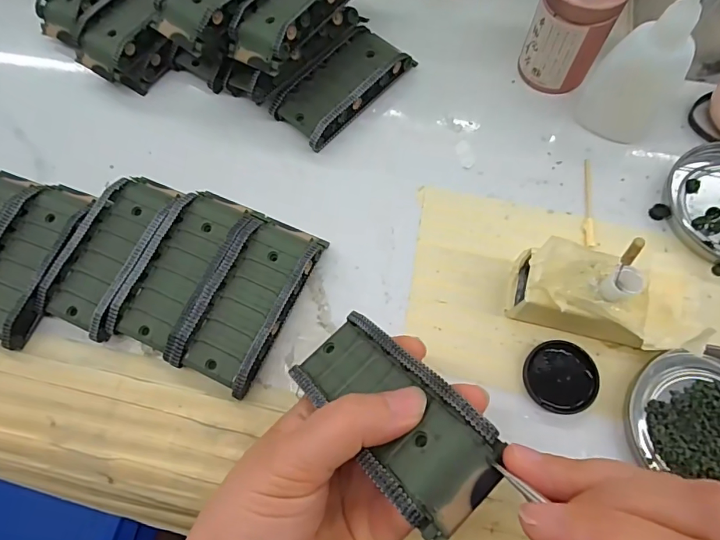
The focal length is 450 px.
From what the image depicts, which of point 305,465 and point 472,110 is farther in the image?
point 472,110

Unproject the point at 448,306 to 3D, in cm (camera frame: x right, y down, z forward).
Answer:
(4.9, 2.1, 25.2)

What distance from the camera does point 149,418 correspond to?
232 mm

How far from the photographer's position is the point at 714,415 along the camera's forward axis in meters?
0.220

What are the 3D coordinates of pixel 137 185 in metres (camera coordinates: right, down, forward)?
(-0.137, -0.052, 0.278)

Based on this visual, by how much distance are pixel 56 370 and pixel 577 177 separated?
32.0cm

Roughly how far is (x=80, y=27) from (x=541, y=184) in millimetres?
321

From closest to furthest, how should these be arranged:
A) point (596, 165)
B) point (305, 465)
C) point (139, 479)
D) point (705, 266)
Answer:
point (305, 465) → point (139, 479) → point (705, 266) → point (596, 165)

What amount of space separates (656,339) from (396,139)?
184 millimetres

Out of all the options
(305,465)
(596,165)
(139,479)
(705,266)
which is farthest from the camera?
(596,165)

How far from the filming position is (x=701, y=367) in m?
0.235

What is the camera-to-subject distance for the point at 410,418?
0.547 ft

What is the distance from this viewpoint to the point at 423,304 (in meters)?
0.253

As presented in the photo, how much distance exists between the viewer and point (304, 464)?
0.511ft

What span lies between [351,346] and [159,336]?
0.111 meters

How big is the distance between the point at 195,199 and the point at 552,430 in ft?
0.762

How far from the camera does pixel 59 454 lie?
231mm

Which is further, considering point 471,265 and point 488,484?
point 471,265

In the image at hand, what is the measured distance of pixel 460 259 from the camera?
0.260 meters

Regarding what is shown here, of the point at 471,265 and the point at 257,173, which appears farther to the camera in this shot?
the point at 257,173

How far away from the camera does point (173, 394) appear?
23.5 centimetres

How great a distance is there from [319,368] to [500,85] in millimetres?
224

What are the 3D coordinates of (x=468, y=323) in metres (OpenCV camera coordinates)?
(0.060, 0.029, 0.248)
